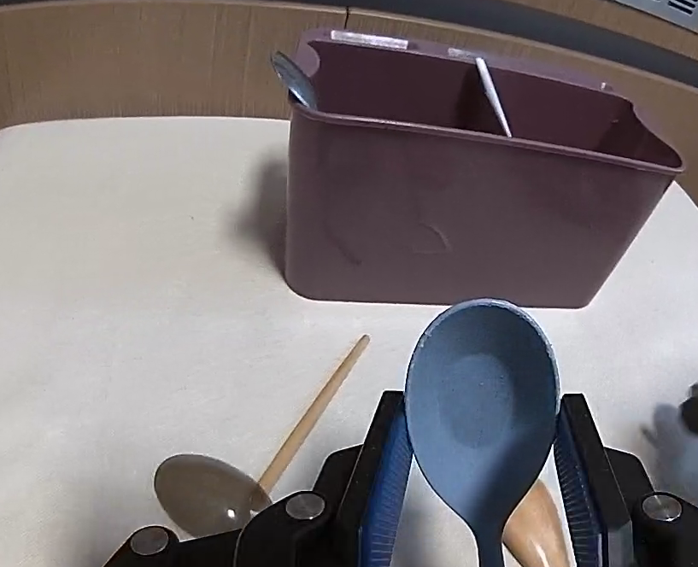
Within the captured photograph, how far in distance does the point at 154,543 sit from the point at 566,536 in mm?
171

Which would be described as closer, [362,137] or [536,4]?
[362,137]

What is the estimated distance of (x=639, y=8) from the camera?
1.049ft

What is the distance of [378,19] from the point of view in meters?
0.33

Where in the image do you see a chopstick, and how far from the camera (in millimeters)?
(313, 417), 216 millimeters

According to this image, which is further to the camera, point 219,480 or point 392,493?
point 219,480

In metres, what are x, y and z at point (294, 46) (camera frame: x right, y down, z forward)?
(-0.044, -0.161, 0.338)

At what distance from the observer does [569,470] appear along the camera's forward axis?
0.09m

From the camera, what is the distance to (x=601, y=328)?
0.27 metres

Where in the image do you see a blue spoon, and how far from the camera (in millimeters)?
(483, 417), 115 millimeters

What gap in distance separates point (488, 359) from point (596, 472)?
4.1 centimetres

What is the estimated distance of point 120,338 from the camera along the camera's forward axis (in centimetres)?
22.9

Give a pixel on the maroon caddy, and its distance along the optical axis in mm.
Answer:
(478,195), 215 mm

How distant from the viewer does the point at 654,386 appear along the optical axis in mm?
244

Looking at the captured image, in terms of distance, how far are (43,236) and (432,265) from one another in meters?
0.22

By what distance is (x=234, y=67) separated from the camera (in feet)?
1.13

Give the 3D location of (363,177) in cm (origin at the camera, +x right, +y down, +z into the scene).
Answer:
(0.5, -4.2, 20.7)

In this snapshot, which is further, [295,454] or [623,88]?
[623,88]

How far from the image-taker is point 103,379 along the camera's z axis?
8.40 inches

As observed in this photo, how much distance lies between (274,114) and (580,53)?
0.24 meters

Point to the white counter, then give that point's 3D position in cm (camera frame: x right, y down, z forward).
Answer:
[77,238], at (-15.5, -2.3, 26.7)
